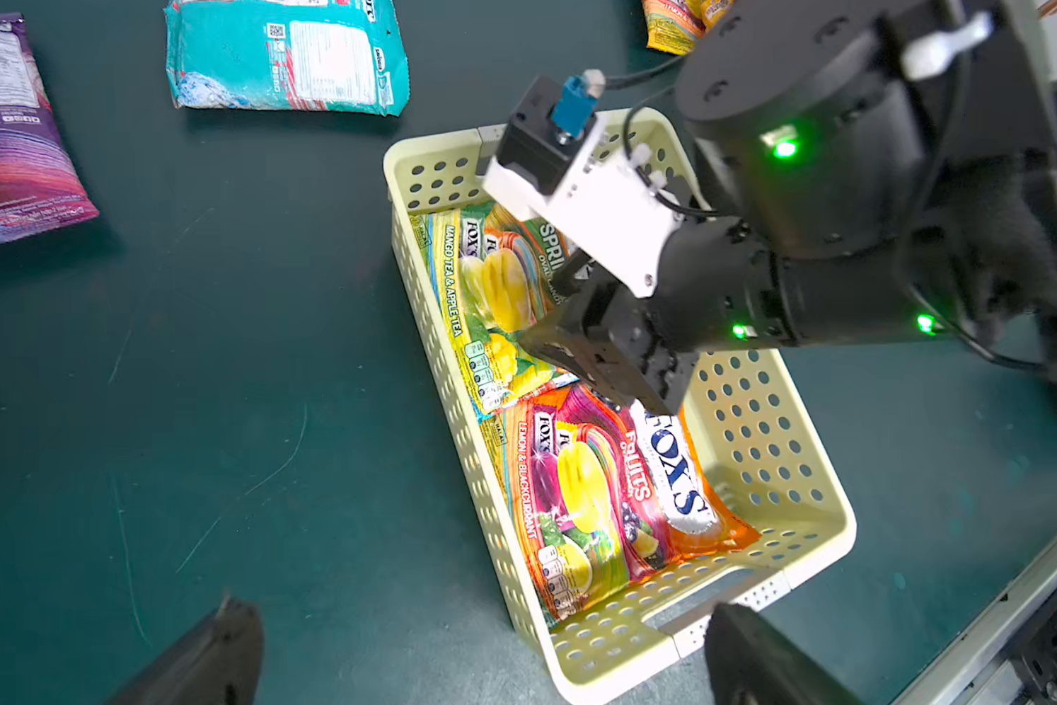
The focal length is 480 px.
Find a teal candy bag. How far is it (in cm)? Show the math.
Position in the image: (281, 37)
Endpoints: (167, 30), (400, 36)
Size in the image = sqrt((400 - 167)^2 + (36 - 30)^2) = 233 px
True size ≈ 16.7 cm
Depth = focal length * true size / size in the image = 480 * 16.7 / 233 = 34.4 cm
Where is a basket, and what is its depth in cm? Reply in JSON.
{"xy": [758, 447], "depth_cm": 32.8}
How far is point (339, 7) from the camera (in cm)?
36.8
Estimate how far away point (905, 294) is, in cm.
14.5
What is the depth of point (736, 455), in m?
0.35
